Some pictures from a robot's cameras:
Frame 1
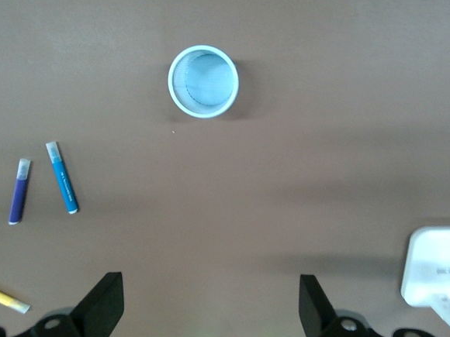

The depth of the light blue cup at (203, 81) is 47 cm.
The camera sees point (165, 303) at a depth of 61 cm.
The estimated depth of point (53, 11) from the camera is 46 cm.
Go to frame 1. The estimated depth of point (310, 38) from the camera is 45 cm.
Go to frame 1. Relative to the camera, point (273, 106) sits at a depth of 48 cm.
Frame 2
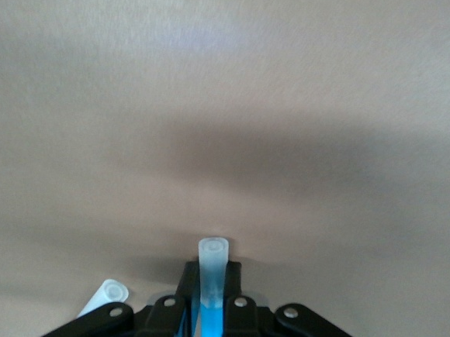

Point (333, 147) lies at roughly 14 cm from the camera.
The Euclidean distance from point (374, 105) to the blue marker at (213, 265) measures 11 cm.
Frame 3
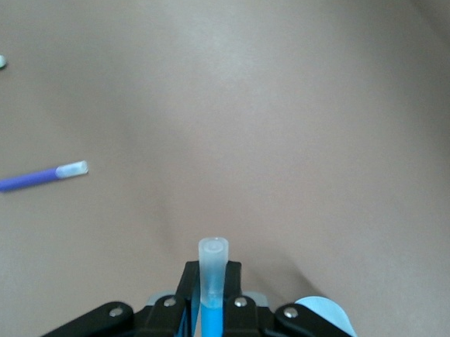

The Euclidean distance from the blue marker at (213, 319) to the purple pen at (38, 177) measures 34 cm.
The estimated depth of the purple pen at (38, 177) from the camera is 39 cm.
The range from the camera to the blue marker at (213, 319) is 15 cm.
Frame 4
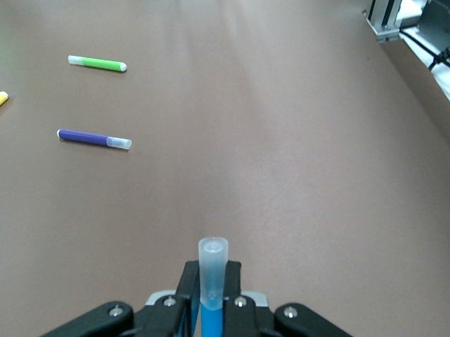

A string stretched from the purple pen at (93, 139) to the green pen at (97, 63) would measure 19 cm.
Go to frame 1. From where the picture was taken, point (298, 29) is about 45 cm away.
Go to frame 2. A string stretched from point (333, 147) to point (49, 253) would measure 16 cm.
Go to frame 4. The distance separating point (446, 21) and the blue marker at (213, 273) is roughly 56 cm.
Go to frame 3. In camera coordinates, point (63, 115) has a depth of 40 cm.
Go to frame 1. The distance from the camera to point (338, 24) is 44 cm.
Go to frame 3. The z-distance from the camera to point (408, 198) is 34 cm.
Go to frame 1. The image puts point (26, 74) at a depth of 49 cm.
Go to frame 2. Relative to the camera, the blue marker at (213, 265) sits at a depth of 15 cm.
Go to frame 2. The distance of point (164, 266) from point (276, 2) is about 14 cm.
